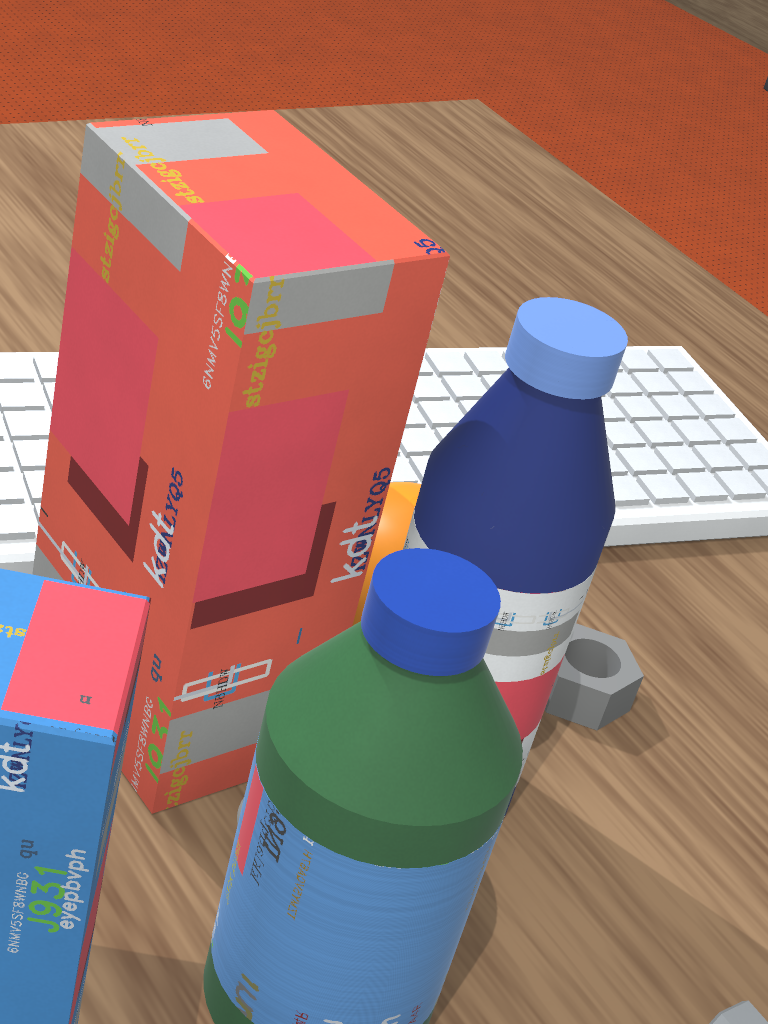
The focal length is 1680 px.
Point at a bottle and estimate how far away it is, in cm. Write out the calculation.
Location: (369, 810)
Endpoints: (251, 769), (500, 827)
Size in the image = √((500 − 251)² + (827 − 769)²) = 256 px
Actual size ≈ 6.2 cm
Distance = focal length × actual size ÷ size in the image = 1680 × 6.2 ÷ 256 = 40.7 cm
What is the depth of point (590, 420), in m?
0.446
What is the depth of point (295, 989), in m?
0.418
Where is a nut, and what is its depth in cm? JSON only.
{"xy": [594, 679], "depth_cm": 57.1}
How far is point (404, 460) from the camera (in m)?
0.656
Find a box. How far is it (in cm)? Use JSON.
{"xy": [227, 415], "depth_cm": 42.0}
